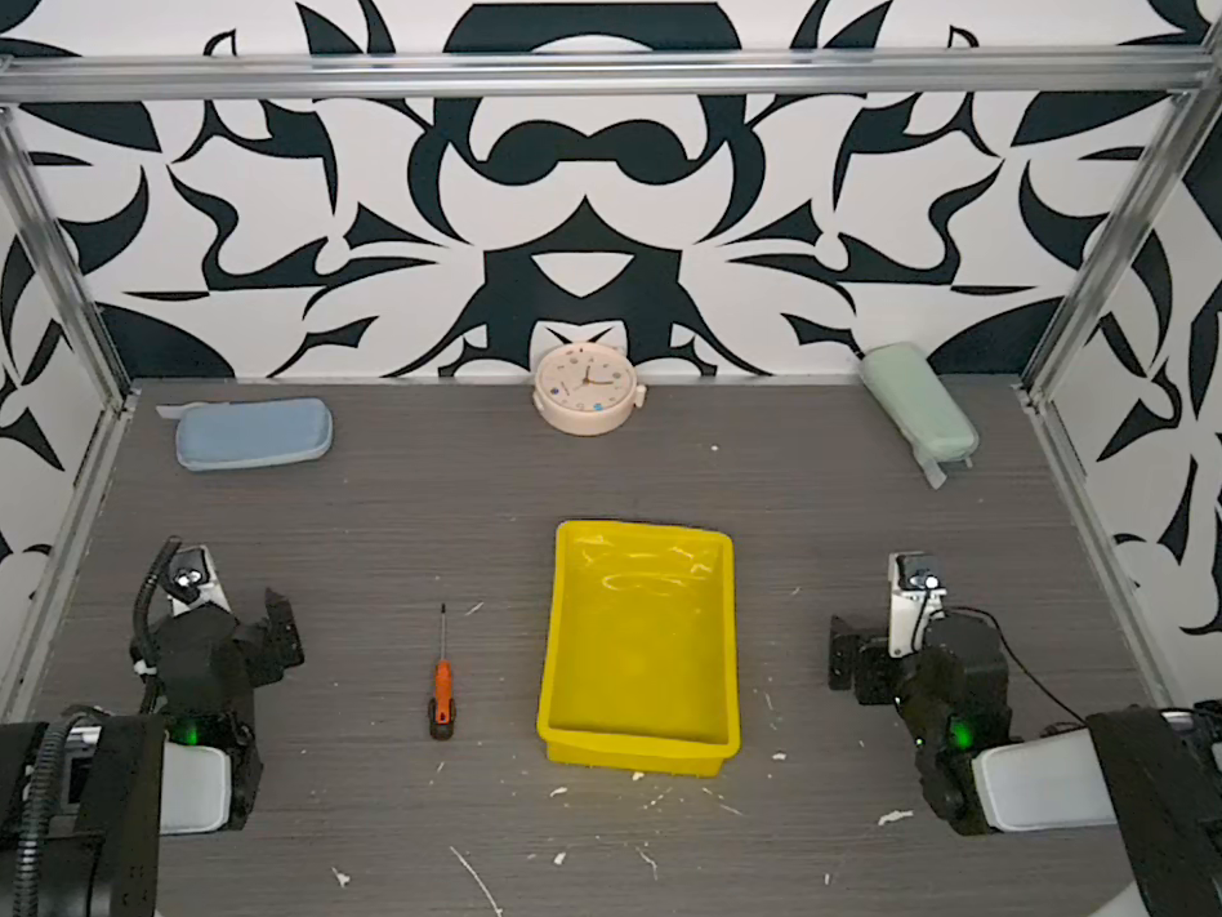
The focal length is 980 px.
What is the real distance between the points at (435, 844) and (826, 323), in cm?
77.0
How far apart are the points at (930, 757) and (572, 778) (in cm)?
32.0
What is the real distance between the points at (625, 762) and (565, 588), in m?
0.174
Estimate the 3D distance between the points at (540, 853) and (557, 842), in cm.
1.8
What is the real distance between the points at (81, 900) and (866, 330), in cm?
106.9
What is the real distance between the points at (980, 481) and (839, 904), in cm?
54.2
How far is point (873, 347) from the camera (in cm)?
124.1
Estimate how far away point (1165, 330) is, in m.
1.045
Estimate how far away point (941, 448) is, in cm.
113.6
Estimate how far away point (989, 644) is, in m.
0.741
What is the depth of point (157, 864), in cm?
51.6
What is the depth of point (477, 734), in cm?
93.7
